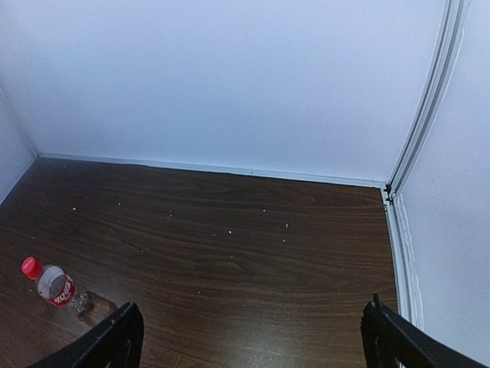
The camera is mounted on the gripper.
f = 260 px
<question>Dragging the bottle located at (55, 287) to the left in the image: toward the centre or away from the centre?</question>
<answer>away from the centre</answer>
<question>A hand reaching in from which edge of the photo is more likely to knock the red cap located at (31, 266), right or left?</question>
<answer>left</answer>
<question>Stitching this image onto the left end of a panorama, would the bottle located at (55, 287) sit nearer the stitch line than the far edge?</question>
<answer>no</answer>
